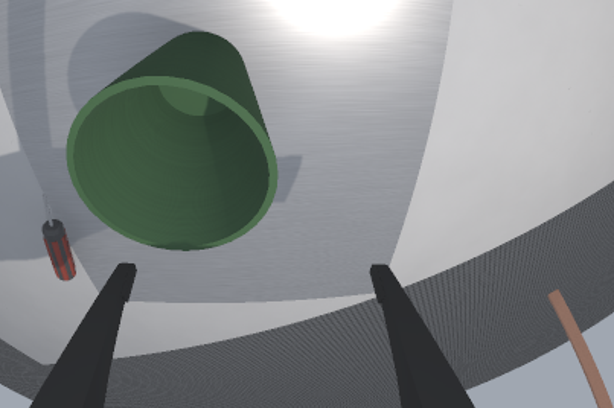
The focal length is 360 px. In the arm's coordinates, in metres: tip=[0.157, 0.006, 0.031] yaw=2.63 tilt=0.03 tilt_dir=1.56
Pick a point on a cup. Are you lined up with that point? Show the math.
Cup: at (175, 148)
Going straight down, the gripper lands at: (251, 138)
Error right in the picture: about -0.040 m
Error up in the picture: about 0.016 m, after correcting for the viewing angle (in raw pixels, the point is below the landing spot)
Picture right, in the arm's axes = (cos(yaw), sin(yaw)) = (cos(2.63), sin(2.63)) = (-0.872, 0.490)
Picture up, in the arm's axes = (-sin(yaw), cos(yaw)) = (-0.490, -0.872)
Move = error right * picture right + error up * picture up = -0.040 * (-0.872, 0.490) + 0.016 * (-0.490, -0.872) = (0.027, -0.034) m
New position = tip + move = (0.157, 0.006) + (0.027, -0.034) = (0.184, -0.028) m
Distance to move = sqrt(0.027^2 + (-0.034)^2) = 0.043 m
Lined up (within 0.02 m)? 0.043 >= 0.02, so no
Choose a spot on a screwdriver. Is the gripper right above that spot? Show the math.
Screwdriver: at (58, 247)
Going straight down, the gripper lands at: (251, 138)
Error right in the picture: about -0.162 m
Error up in the picture: about -0.092 m
Picture right, in the arm's axes = (cos(yaw), sin(yaw)) = (cos(2.63), sin(2.63)) = (-0.872, 0.490)
Picture up, in the arm's axes = (-sin(yaw), cos(yaw)) = (-0.490, -0.872)
Move = error right * picture right + error up * picture up = -0.162 * (-0.872, 0.490) + (-0.092) * (-0.490, -0.872) = (0.186, 0.001) m
New position = tip + move = (0.157, 0.006) + (0.186, 0.001) = (0.343, 0.007) m
Distance to move = sqrt(0.186^2 + 0.001^2) = 0.186 m
Lined up (within 0.02 m)? 0.186 >= 0.02, so no
